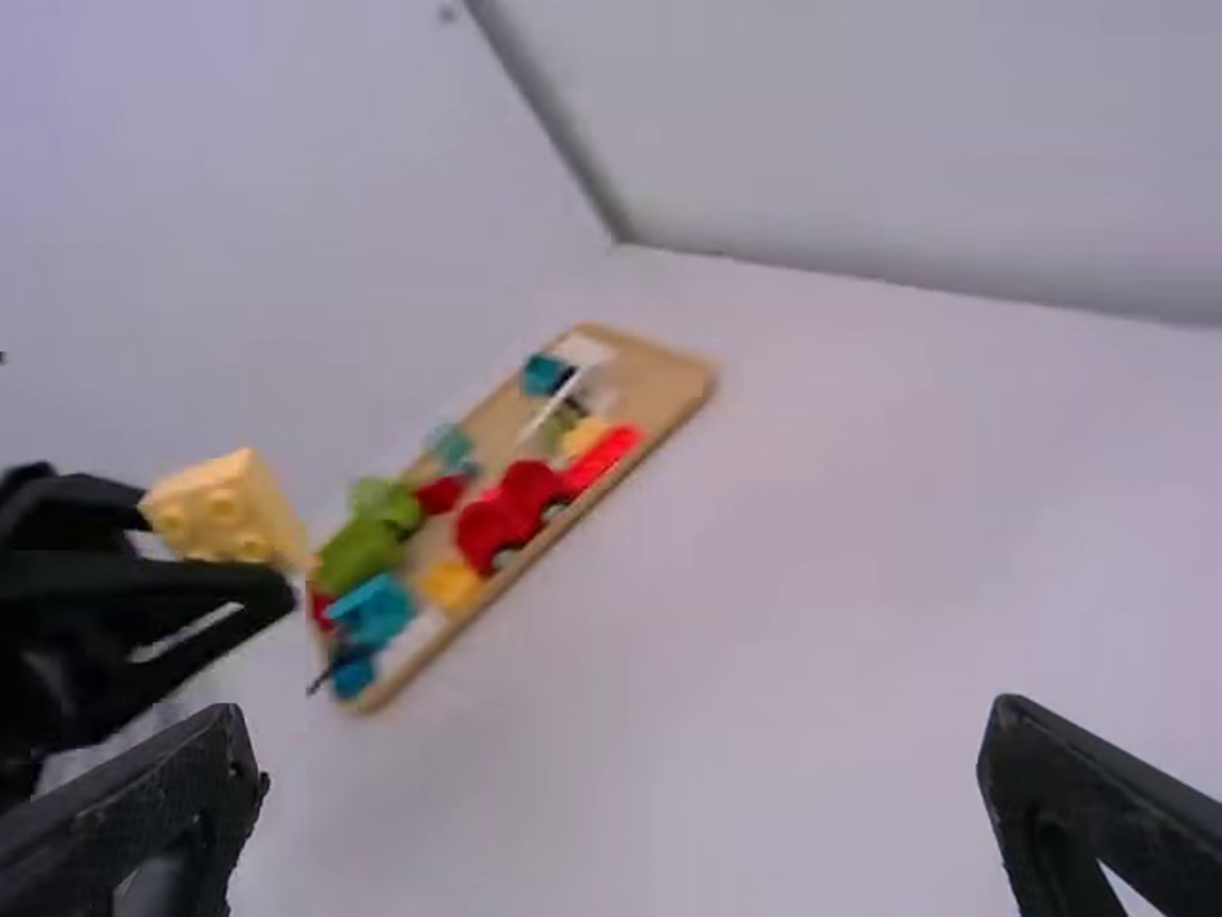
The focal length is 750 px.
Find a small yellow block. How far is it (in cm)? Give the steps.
Location: (447, 583)
Endpoints: (431, 601), (467, 566)
Size in pixels = sqrt((467 - 431)**2 + (601 - 566)**2) = 50 px
Actual size ~ 3.7 cm
Distance = focal length * actual size / size in pixels = 750 * 3.7 / 50 = 55.5 cm
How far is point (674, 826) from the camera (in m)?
0.344
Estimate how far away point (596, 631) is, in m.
0.463
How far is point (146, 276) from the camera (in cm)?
69.7
